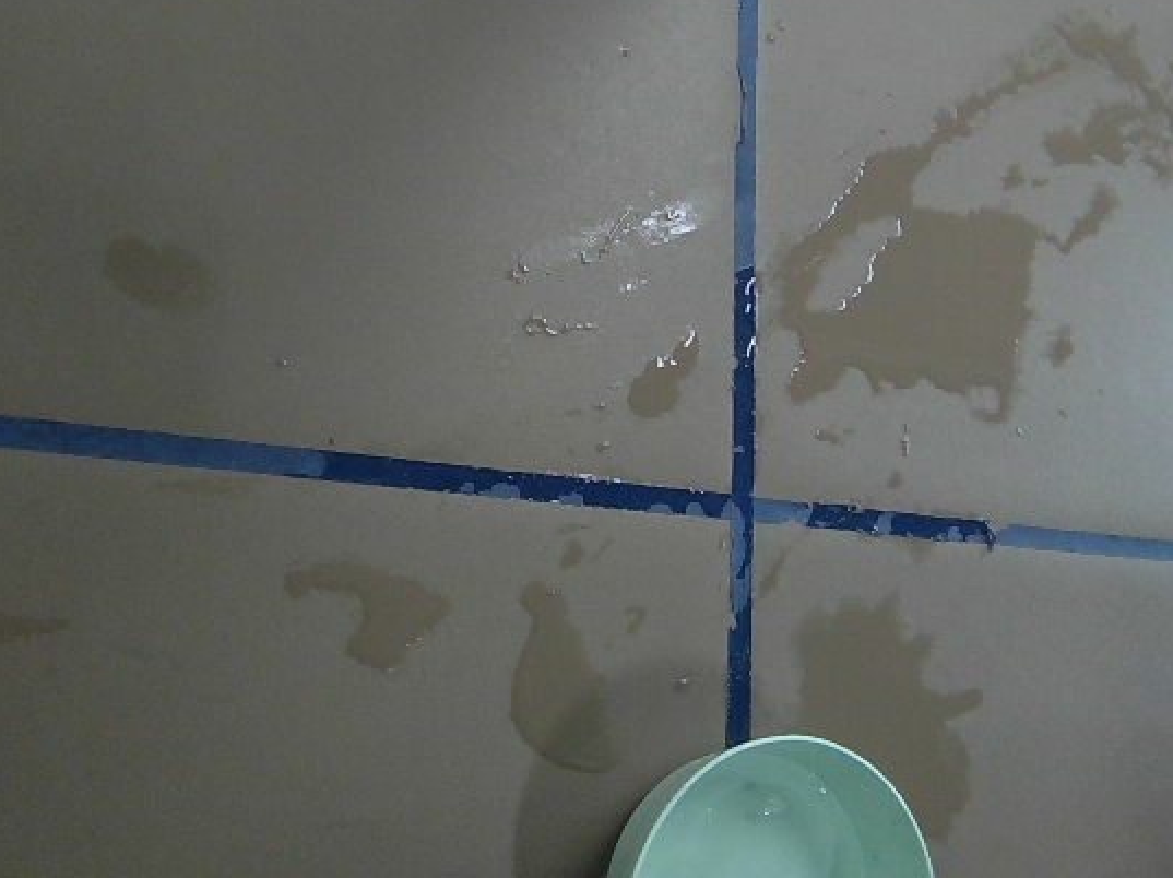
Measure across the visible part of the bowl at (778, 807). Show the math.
Real size ≈ 9.4 cm
Opposite edges: (638, 807), (905, 807)
Apparent size = 905 - 638 = 267 px
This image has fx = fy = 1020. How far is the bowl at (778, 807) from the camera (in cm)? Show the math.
Depth = focal length · real size / apparent size = 1020 · 9.4 / 267 = 35.9 cm
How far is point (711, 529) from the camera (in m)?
0.398
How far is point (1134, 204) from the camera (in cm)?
54.1
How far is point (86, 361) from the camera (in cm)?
32.2
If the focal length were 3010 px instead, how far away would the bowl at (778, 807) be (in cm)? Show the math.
Depth = focal length · real size / apparent size = 3010 · 9.4 / 267 = 106.0 cm
